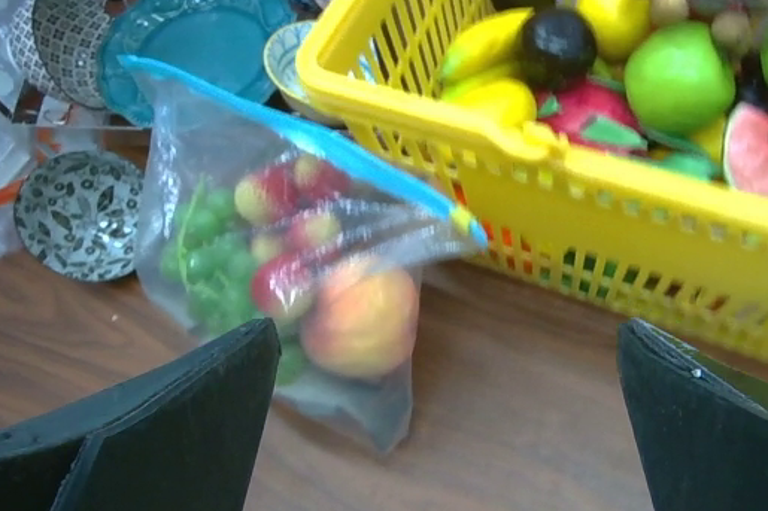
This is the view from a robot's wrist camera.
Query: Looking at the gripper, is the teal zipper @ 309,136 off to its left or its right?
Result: left
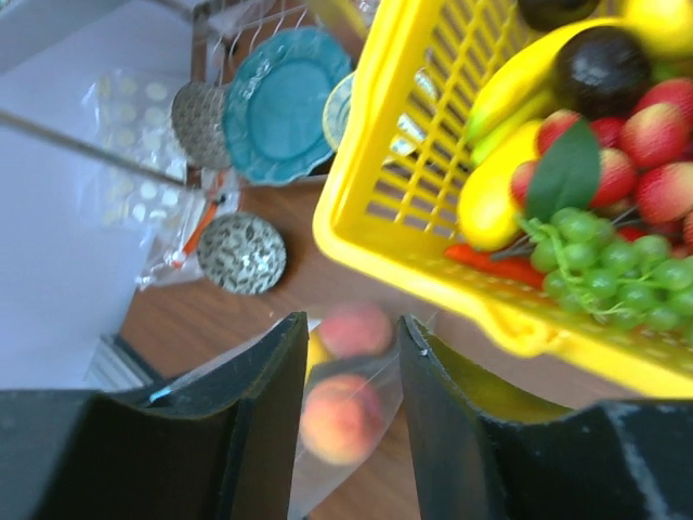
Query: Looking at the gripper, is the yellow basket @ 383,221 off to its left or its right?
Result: right
